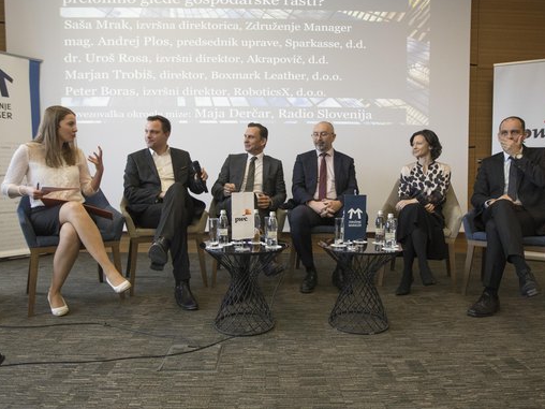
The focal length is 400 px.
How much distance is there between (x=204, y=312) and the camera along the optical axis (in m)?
2.61

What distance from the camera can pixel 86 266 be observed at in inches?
154

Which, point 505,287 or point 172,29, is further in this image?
point 172,29

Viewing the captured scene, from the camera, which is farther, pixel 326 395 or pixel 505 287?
pixel 505 287

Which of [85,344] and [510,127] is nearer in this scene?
[85,344]

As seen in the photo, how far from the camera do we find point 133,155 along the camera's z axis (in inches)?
128

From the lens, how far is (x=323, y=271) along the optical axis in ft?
12.2

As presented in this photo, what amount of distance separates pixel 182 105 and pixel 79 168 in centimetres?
154

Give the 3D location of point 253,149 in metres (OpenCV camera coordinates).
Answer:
(-0.16, -0.48, 3.47)

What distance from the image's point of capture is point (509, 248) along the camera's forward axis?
242cm

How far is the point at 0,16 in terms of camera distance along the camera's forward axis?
4419mm

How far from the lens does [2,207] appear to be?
4.18 metres

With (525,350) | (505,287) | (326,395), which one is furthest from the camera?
(505,287)

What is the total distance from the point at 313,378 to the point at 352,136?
2.89m

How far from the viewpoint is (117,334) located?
227 centimetres

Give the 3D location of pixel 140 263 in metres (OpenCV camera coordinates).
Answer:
(-1.30, 0.58, 4.04)

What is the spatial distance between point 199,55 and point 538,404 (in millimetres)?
3930

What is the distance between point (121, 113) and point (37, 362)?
2854 mm

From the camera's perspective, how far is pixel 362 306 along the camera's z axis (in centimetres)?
264

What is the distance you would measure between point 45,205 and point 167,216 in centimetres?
80

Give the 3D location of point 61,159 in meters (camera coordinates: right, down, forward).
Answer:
(-1.42, -0.31, 2.78)

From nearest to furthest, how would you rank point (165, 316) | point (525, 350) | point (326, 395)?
point (326, 395)
point (525, 350)
point (165, 316)

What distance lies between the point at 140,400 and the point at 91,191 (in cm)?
177
